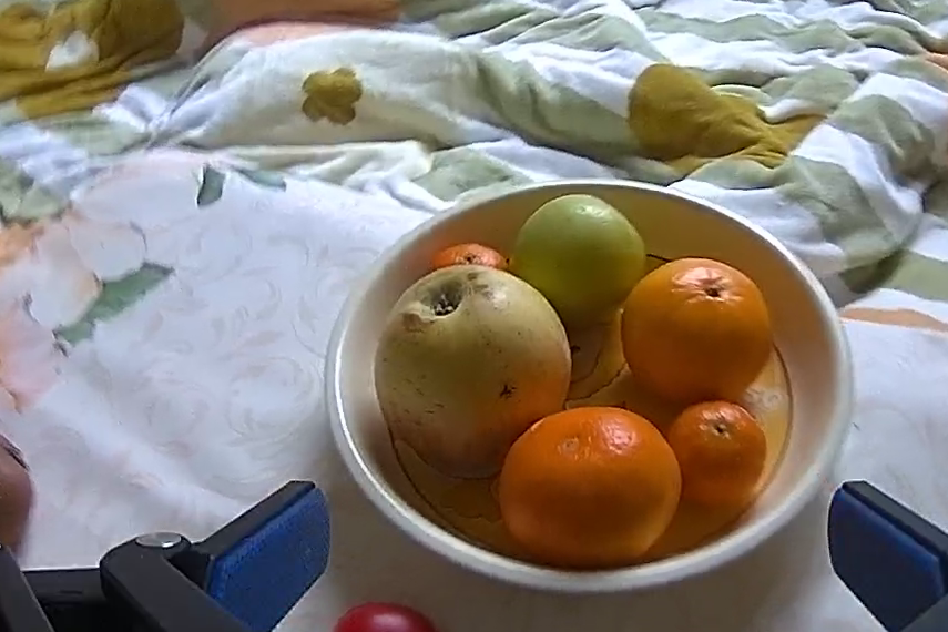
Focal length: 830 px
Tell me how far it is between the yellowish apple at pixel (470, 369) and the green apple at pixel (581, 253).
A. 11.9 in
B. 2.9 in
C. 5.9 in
B
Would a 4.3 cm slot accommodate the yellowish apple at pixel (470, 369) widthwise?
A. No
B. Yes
A
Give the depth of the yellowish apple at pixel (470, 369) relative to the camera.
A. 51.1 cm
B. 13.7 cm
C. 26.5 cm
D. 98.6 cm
C
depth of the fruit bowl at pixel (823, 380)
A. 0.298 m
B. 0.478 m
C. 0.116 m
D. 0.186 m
A
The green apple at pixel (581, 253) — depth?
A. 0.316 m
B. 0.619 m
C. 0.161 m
A
